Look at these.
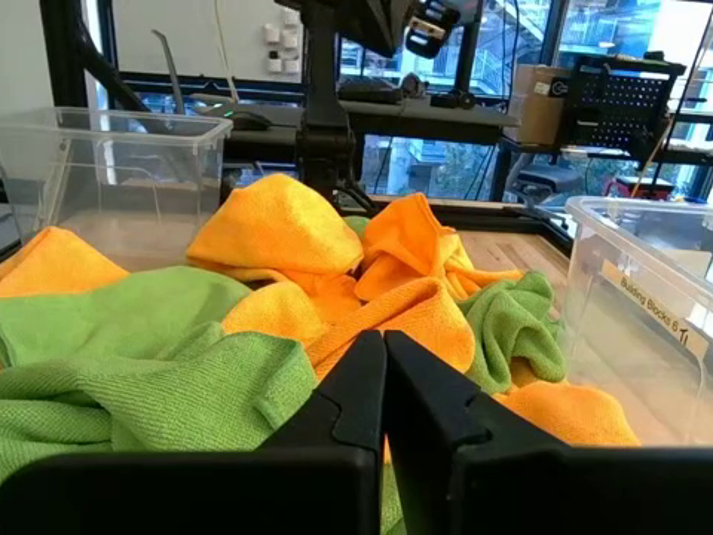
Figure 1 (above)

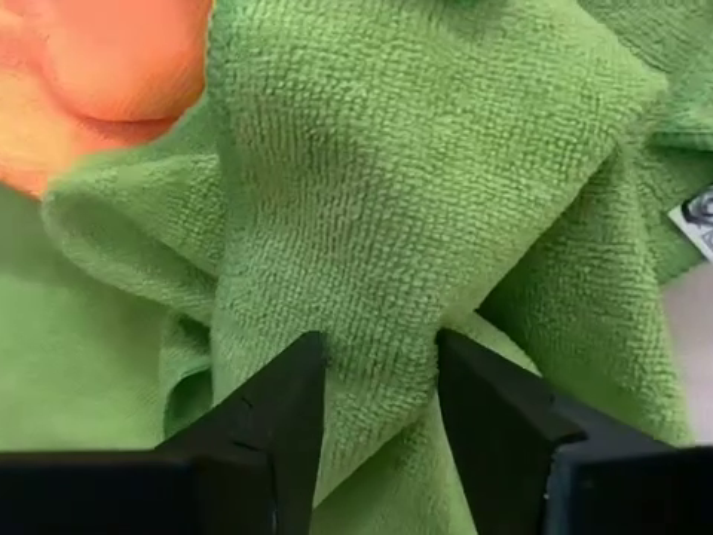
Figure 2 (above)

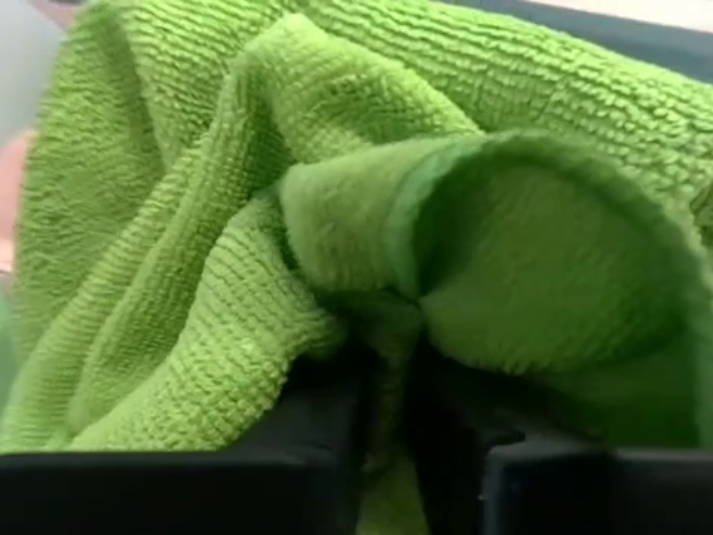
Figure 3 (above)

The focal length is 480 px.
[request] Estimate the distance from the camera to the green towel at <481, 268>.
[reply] 0.07 m
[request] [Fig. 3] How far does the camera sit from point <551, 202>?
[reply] 0.07 m
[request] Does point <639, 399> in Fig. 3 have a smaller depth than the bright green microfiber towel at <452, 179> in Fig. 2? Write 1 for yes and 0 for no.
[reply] 1
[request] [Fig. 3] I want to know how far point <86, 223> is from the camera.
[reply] 0.11 m
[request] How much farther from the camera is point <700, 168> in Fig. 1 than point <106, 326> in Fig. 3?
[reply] 2.63 m
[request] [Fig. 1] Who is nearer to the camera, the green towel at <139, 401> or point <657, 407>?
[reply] the green towel at <139, 401>
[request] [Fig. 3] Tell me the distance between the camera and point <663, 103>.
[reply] 0.07 m
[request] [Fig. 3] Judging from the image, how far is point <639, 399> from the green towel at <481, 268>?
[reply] 0.03 m
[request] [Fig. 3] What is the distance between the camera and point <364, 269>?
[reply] 0.08 m
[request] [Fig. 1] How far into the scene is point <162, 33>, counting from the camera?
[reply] 2.97 m
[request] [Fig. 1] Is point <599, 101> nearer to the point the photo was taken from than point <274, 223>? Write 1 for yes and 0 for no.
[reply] 0
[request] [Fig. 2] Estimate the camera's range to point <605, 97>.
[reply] 0.10 m
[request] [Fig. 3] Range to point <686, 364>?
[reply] 0.07 m
